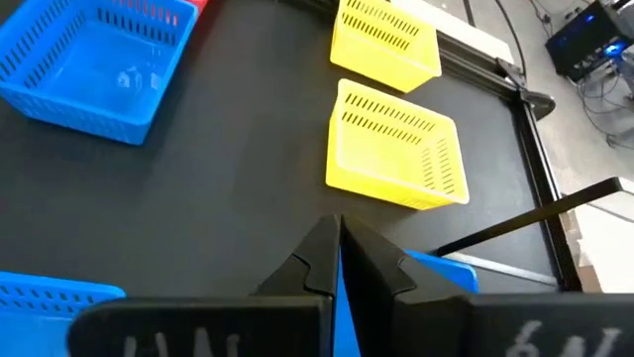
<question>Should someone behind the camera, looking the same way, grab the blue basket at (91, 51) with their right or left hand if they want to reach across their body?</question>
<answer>Right.</answer>
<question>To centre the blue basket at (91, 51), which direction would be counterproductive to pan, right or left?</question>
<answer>Right.</answer>
